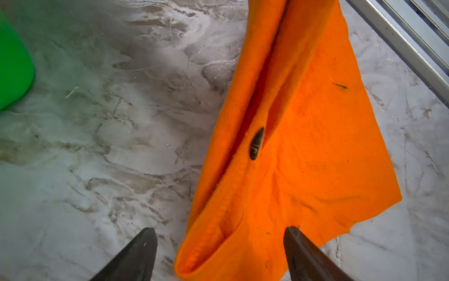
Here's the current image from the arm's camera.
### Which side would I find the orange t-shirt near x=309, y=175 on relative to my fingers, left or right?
Right.

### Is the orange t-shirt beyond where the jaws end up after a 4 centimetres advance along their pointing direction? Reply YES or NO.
YES.

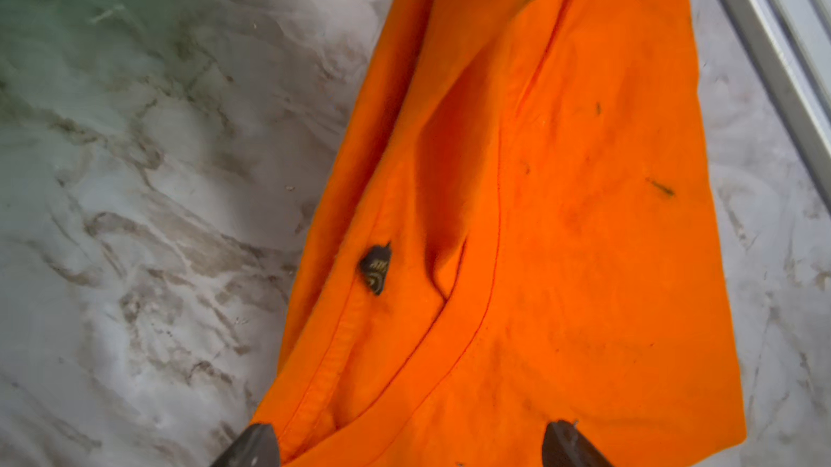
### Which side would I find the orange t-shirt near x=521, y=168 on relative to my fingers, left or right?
Right.

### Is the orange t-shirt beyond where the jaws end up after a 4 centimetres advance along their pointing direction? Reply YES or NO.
YES.

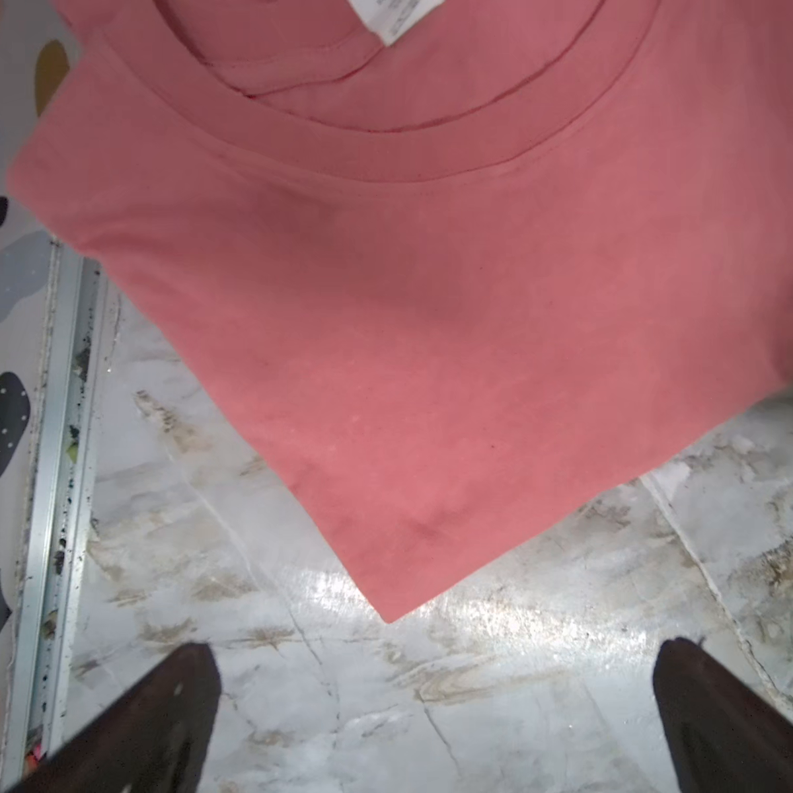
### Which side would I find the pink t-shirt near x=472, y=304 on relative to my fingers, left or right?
Right.

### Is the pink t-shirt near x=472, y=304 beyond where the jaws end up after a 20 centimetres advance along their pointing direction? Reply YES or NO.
NO.

